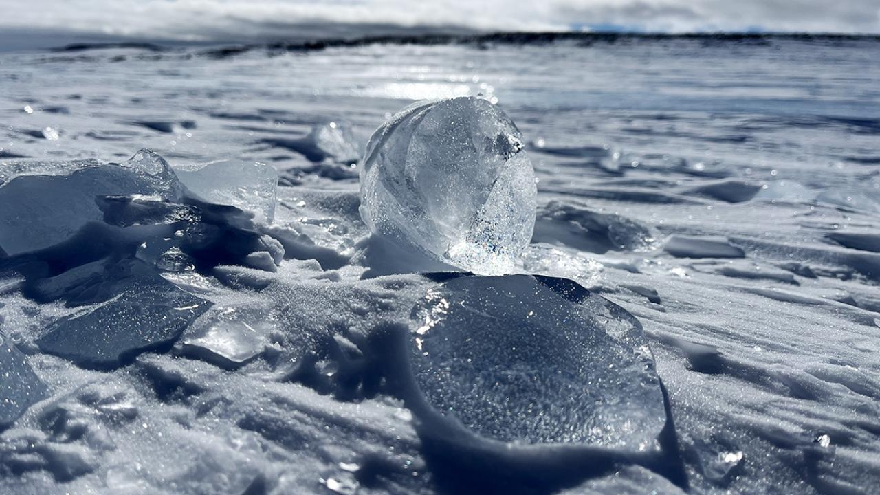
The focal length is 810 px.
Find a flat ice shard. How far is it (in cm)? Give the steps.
Pixel: (537, 363)
Edges: (410, 326), (662, 400)
Span in the image = sqrt((662 - 410)^2 + (400 - 326)^2) = 263 px
Physical span: about 15.0 cm
Depth = focal length * physical span / span in the image = 810 * 15.0 / 263 = 46.2 cm
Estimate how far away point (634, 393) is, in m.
0.454
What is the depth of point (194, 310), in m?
0.524
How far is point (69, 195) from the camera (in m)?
0.617
